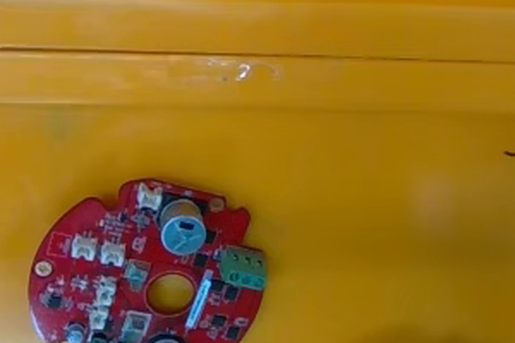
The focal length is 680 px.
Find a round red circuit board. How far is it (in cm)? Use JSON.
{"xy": [93, 280], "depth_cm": 26.0}
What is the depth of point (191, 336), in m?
0.28
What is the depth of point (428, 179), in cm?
26.9
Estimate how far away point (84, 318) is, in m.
0.27
